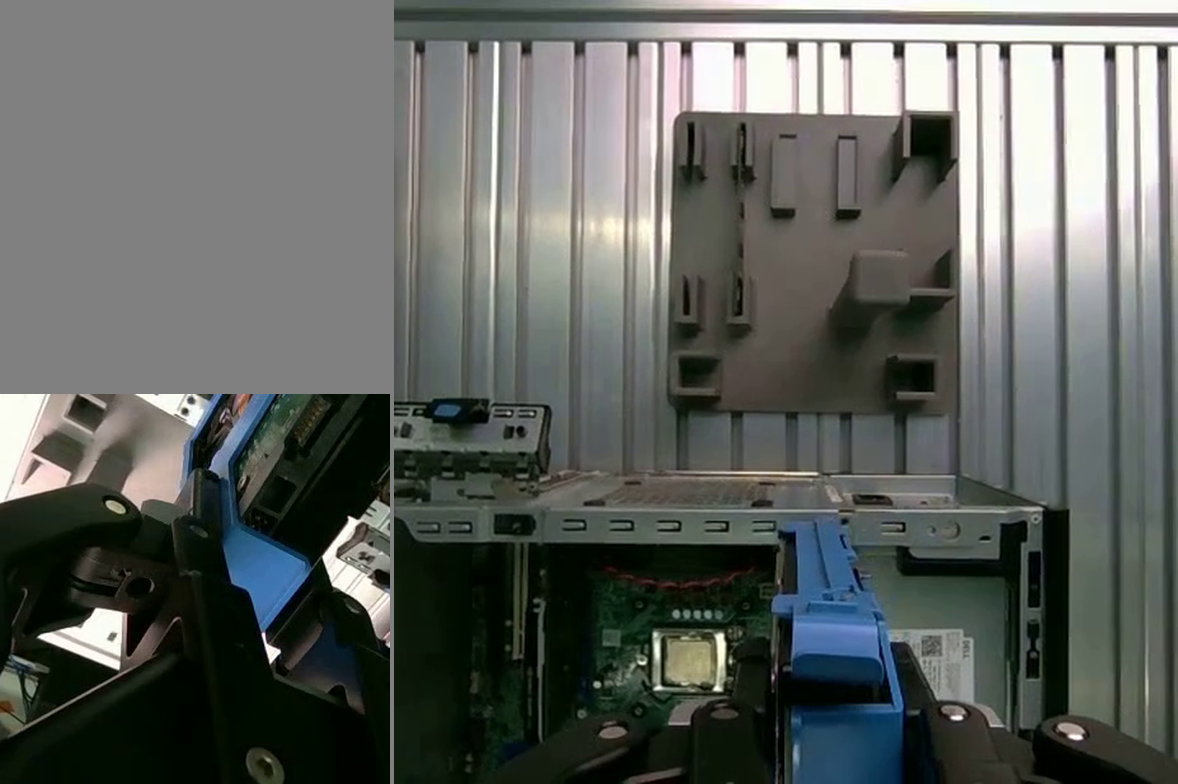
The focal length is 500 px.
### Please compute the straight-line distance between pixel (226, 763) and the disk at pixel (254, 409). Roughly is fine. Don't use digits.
Five inches.

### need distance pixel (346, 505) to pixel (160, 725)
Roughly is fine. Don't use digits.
Three inches.

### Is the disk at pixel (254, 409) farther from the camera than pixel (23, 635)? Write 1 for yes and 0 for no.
1

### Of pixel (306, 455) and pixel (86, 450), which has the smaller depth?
Pixel (306, 455).

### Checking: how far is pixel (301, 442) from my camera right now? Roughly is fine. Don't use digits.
Five inches.

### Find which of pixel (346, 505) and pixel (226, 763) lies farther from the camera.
Pixel (346, 505).

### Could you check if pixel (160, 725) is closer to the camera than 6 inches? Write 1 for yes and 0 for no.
1

